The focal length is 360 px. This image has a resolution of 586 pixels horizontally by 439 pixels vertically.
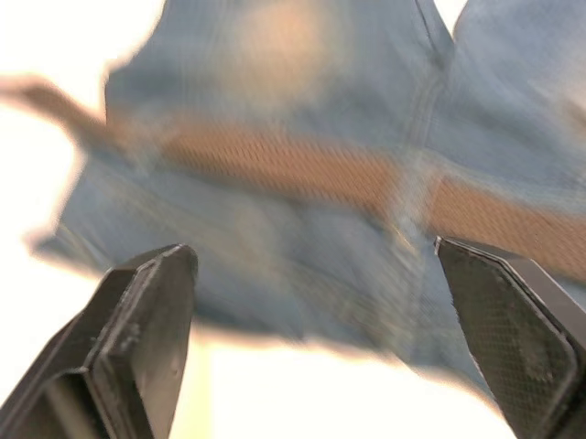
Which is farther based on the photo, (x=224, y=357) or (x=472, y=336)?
(x=224, y=357)

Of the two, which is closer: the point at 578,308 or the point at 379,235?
the point at 578,308

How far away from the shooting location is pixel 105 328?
6.1 centimetres

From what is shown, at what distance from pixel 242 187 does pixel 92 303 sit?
0.548 feet

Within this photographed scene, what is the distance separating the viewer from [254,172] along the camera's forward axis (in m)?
0.230

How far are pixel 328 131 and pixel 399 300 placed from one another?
0.384ft

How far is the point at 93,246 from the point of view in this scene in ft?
0.753

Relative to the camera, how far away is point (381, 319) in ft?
0.590

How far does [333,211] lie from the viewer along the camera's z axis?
0.696 ft

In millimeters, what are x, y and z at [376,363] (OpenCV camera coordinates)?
(40, 71, 170)

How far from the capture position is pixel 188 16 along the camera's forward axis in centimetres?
33.7

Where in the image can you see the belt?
(302, 175)

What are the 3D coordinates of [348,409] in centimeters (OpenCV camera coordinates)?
(2.5, 8.9, 16.2)

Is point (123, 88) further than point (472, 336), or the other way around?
point (123, 88)

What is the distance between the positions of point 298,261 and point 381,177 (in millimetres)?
70

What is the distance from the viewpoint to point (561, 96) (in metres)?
0.215

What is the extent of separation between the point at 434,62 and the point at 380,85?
39 millimetres

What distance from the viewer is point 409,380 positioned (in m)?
0.164
